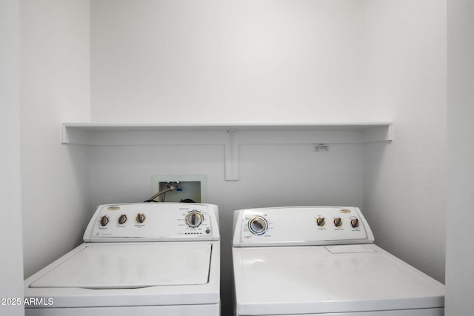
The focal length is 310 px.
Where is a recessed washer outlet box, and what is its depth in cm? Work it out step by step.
Pixel: (184, 187)
Edge pixels: (152, 186), (207, 189)
Apparent size = √((207 − 152)² + (189 − 186)²) = 55 px
Physical size ≈ 29.4 cm
Depth = focal length × physical size ÷ apparent size = 310 × 29.4 ÷ 55 = 165.7 cm
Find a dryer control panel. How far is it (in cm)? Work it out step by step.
Pixel: (301, 226)
Edge pixels: (234, 227), (369, 227)
Apparent size = 369 − 234 = 135 px
Physical size ≈ 60.0 cm
Depth = focal length × physical size ÷ apparent size = 310 × 60.0 ÷ 135 = 137.8 cm
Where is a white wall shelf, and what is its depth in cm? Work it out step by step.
Pixel: (224, 135)
Edge pixels: (64, 135), (392, 135)
Apparent size = 392 − 64 = 328 px
Physical size ≈ 173.6 cm
Depth = focal length × physical size ÷ apparent size = 310 × 173.6 ÷ 328 = 164.1 cm
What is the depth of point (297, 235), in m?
1.373
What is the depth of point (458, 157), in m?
0.867
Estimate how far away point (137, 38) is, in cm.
165.3
